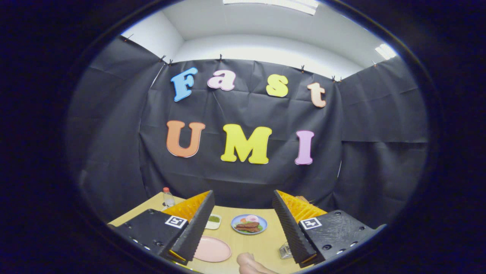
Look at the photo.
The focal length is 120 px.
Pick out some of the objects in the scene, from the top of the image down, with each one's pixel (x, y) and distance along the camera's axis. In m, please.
- pink letter: [224, 80], 0.931 m
- blue letter: [180, 81], 0.912 m
- yellow letter: [277, 86], 0.939 m
- orange letter: [316, 90], 0.924 m
- orange letter: [174, 127], 0.872 m
- pink letter: [305, 137], 0.893 m
- yellow letter: [236, 139], 0.899 m
- clear bottle: [169, 201], 0.477 m
- blue plate: [235, 220], 0.570 m
- white square dish: [210, 225], 0.492 m

